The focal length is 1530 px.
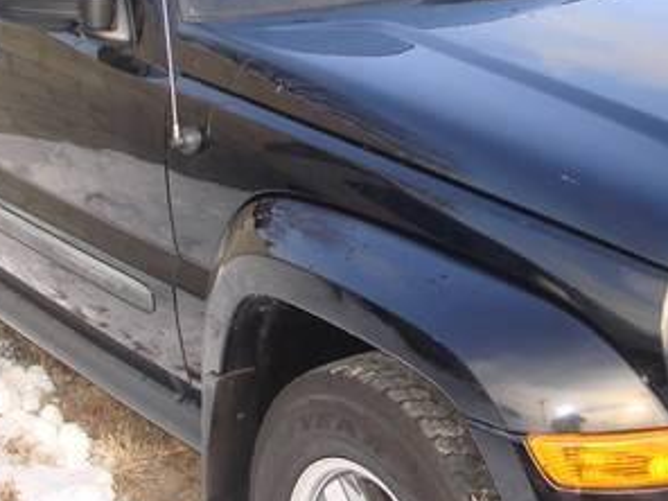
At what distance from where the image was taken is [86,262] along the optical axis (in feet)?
12.3

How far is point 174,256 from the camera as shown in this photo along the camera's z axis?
132 inches

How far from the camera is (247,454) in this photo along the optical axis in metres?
3.20

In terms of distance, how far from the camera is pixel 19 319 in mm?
4198

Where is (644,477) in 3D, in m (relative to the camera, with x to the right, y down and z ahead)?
(0.47, 0.35, 2.35)

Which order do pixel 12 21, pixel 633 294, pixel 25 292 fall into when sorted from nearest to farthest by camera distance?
pixel 633 294, pixel 12 21, pixel 25 292

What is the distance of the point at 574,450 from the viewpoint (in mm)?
2357

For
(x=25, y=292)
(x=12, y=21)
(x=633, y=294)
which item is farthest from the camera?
(x=25, y=292)

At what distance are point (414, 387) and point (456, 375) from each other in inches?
8.8

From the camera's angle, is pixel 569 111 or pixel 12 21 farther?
pixel 12 21

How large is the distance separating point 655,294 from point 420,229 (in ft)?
1.51

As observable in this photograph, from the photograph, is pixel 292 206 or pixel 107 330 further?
pixel 107 330

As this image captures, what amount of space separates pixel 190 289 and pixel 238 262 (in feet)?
1.25

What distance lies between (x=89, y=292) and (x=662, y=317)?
184 cm

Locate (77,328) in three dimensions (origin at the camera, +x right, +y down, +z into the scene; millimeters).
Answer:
(-663, 201, 3995)

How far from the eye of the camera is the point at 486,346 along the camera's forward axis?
7.93 ft

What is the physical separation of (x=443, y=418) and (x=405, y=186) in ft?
1.32

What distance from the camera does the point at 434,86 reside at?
111 inches

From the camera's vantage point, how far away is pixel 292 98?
9.64 feet

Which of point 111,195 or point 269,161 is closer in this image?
point 269,161

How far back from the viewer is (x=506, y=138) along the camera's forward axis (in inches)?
103

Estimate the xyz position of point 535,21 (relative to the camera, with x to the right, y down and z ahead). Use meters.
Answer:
(0.42, -0.48, 3.16)

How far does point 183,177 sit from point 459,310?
95 centimetres
